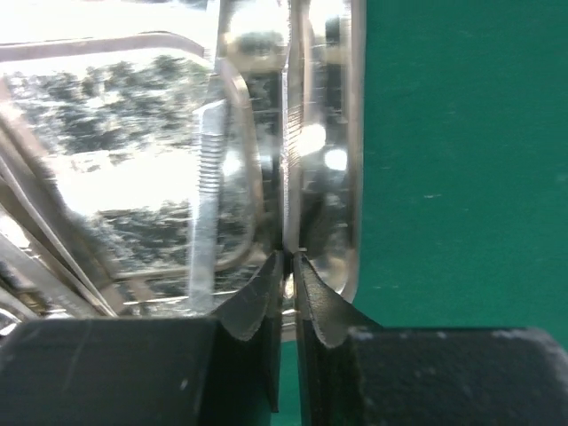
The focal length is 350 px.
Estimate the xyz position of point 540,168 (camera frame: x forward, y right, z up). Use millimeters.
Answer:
(141, 102, 21)

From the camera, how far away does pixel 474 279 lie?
167mm

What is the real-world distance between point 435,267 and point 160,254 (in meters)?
0.12

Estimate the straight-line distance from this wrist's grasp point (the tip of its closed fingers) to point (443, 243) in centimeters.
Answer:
7.0

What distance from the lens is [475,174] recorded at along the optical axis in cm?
14.0

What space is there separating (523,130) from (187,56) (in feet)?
0.41

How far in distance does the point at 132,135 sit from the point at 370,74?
0.09 m

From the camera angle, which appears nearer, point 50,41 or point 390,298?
point 50,41

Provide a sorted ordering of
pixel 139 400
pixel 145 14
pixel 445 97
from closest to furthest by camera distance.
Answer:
1. pixel 139 400
2. pixel 145 14
3. pixel 445 97

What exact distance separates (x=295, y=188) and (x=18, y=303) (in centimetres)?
12.7

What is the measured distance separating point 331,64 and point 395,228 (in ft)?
0.24

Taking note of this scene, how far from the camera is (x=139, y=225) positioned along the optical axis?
137 millimetres

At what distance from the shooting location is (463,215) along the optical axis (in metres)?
0.15

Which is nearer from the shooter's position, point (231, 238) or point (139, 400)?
point (139, 400)

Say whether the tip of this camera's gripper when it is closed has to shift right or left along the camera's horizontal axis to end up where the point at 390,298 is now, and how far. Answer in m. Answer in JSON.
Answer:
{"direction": "right", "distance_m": 0.049}

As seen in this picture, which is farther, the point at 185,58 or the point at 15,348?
the point at 185,58

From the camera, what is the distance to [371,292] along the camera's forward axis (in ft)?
0.54

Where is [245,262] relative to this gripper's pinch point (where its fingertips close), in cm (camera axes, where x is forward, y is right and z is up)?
(0.1, -1.8, -0.1)

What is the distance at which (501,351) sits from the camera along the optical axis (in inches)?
1.27

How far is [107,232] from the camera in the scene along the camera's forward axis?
13.7 cm

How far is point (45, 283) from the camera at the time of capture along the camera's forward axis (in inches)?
5.37

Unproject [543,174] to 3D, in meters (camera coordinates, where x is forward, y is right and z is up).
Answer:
(0.143, 0.104, 0.018)

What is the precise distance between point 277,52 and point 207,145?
0.129ft

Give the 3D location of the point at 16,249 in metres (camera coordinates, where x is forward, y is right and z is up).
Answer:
(0.129, -0.103, -0.012)

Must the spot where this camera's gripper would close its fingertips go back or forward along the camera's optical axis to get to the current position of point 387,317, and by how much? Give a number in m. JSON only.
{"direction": "forward", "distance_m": 0.024}

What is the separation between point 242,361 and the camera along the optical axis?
1.87 inches

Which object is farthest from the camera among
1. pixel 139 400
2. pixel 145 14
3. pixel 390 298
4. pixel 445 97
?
pixel 390 298
